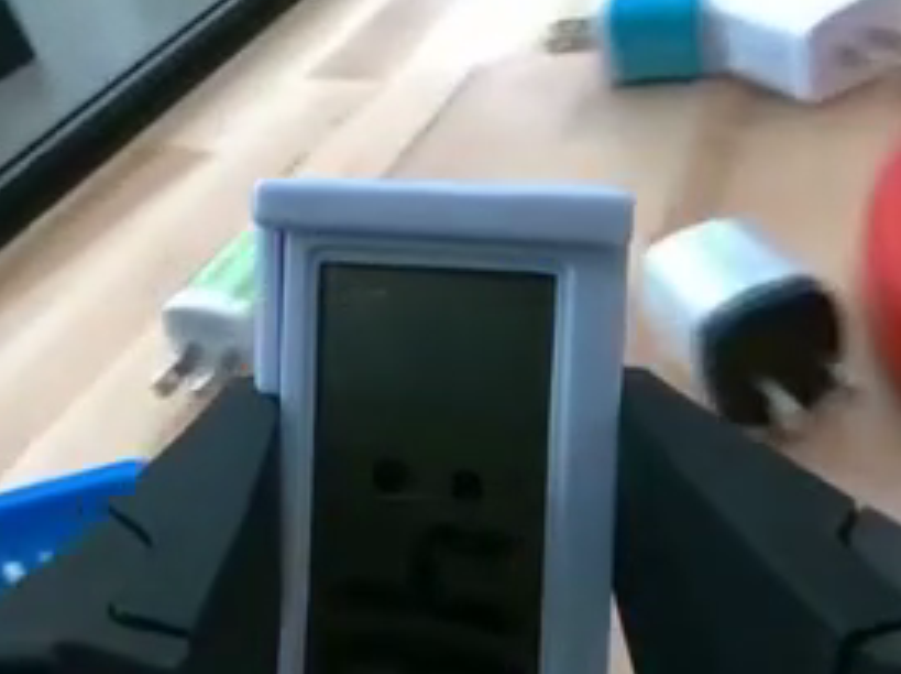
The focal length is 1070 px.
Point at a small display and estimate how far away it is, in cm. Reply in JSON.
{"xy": [430, 421], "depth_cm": 9.5}
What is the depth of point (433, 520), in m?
0.09
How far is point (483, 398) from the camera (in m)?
0.09
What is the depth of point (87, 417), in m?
0.29
